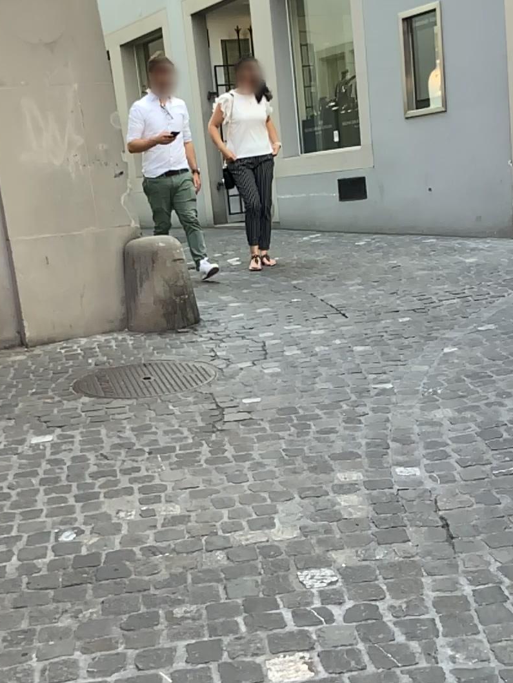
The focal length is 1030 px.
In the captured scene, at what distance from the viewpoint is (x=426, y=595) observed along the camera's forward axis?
2.65 metres

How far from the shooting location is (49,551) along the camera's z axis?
10.1 ft

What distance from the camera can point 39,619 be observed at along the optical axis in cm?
268

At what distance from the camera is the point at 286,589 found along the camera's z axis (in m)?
2.74

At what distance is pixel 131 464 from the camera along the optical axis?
377cm

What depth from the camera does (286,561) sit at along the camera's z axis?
9.56 feet

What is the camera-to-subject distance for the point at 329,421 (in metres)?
4.08

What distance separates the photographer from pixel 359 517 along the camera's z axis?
10.4 ft
